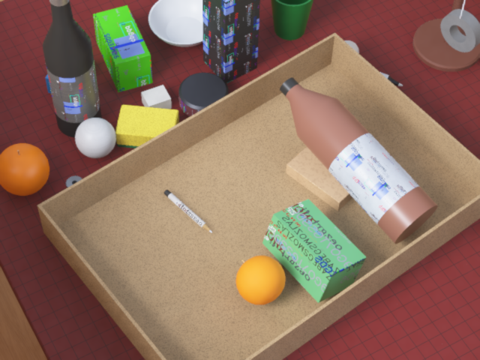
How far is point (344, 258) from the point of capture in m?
1.563

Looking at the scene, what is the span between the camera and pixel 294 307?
1596 mm

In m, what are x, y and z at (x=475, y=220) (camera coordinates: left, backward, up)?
(-0.375, -1.692, -0.064)

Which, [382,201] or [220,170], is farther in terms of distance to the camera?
[220,170]

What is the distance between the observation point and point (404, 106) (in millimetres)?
1765

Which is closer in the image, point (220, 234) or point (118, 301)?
point (118, 301)

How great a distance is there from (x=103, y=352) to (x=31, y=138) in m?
0.425

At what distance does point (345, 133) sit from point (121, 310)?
44.1cm

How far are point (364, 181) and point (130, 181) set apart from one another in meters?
0.382

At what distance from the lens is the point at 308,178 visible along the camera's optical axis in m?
1.707

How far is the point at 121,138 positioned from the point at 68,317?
0.329 metres

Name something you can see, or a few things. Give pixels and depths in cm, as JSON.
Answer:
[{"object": "pen", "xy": [187, 210], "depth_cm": 168.6}, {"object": "bottle", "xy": [358, 162], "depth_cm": 162.7}]

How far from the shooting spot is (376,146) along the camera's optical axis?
1643 millimetres

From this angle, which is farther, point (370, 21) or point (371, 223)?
point (370, 21)

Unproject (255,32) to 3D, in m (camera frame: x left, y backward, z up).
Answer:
(-0.026, -1.804, 0.251)

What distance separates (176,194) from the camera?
1715mm

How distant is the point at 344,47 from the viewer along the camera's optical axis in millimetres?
1824

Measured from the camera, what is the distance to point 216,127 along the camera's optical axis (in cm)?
178.2
